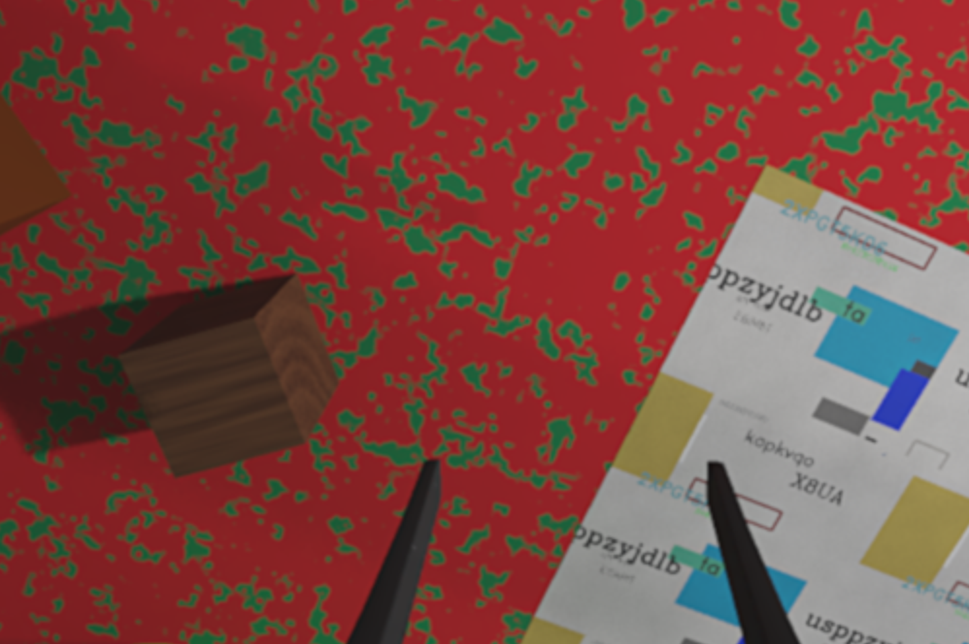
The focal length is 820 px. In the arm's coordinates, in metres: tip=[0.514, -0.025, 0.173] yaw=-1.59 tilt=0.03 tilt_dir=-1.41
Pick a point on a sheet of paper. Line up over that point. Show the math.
Sheet of paper: pixel (880, 482)
Spot straight below the gripper: (562, 269)
Offset right in the image ≈ 0.100 m
Offset up in the image ≈ -0.071 m
Image right, in the arm's axes = (cos(yaw), sin(yaw)) = (cos(-1.59), sin(-1.59)) = (-0.019, -1.000)
Image up, in the arm's axes = (-sin(yaw), cos(yaw)) = (1.000, -0.019)
Move = offset right × image right + offset up × image up = 0.100 × (-0.019, -1.000) + (-0.071) × (1.000, -0.019) = (-0.073, -0.099) m
Target = tip + move = (0.514, -0.025) + (-0.073, -0.099) = (0.441, -0.124) m
Length of the move = √((-0.073)² + (-0.099)²) = 0.123 m
Lined up before the move (within 0.02 m)? 0.123 ≥ 0.02, so no
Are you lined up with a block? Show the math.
Block: pixel (233, 375)
Spot straight below the gripper: (562, 269)
Offset right in the image ≈ -0.085 m
Offset up in the image ≈ -0.016 m
Image right, in the arm's axes = (cos(yaw), sin(yaw)) = (cos(-1.59), sin(-1.59)) = (-0.019, -1.000)
Image up, in the arm's axes = (-sin(yaw), cos(yaw)) = (1.000, -0.019)
Move = offset right × image right + offset up × image up = -0.085 × (-0.019, -1.000) + (-0.016) × (1.000, -0.019) = (-0.014, 0.085) m
Target = tip + move = (0.514, -0.025) + (-0.014, 0.085) = (0.500, 0.060) m
Length of the move = √((-0.014)² + 0.085²) = 0.086 m
Lined up (within 0.02 m)? 0.086 ≥ 0.02, so no
